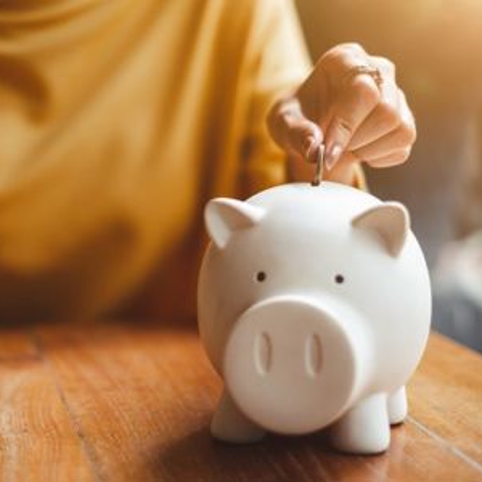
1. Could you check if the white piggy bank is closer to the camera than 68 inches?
Yes.
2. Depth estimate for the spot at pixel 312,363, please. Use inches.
Depth: 29.9 inches.
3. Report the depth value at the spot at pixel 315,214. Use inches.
It's roughly 31.0 inches from the lens.
